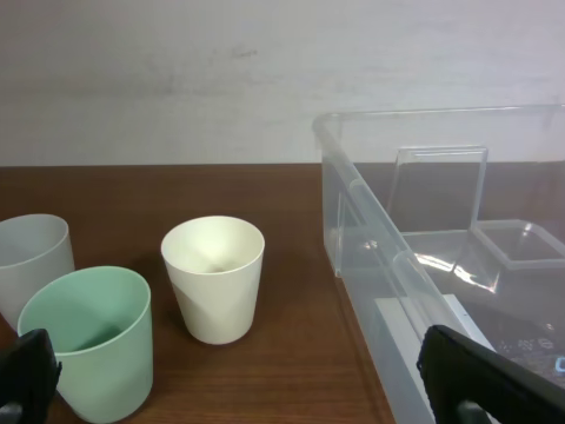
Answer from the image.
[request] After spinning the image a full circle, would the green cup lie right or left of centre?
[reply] Left.
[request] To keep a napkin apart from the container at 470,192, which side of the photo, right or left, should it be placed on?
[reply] Left.
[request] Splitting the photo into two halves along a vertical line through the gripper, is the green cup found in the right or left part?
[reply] Left.
